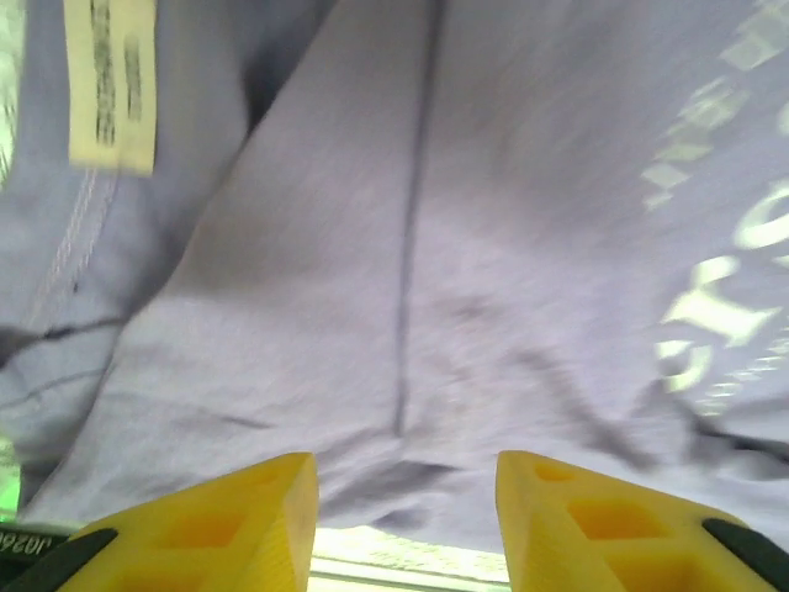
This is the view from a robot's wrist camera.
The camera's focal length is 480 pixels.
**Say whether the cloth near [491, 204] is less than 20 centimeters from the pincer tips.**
yes

